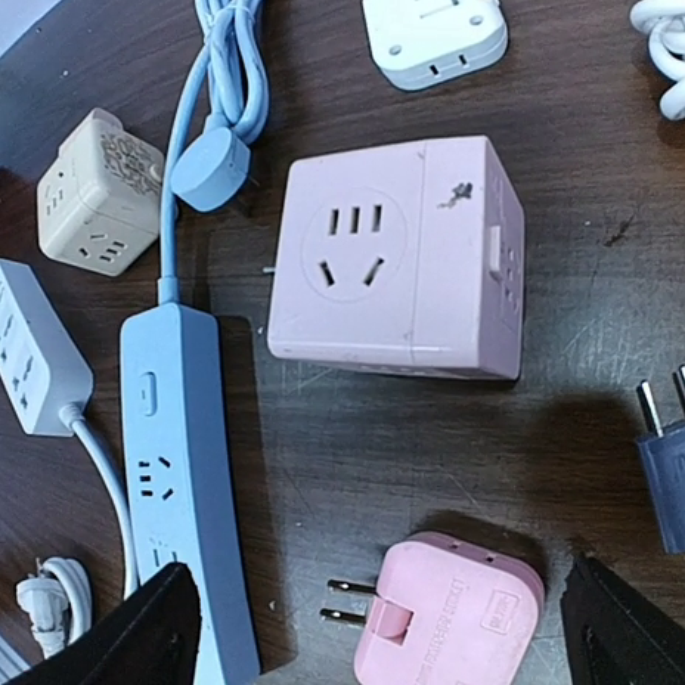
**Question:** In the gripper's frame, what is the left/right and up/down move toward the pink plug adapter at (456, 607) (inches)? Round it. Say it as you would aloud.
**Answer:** Right one inch; down two inches.

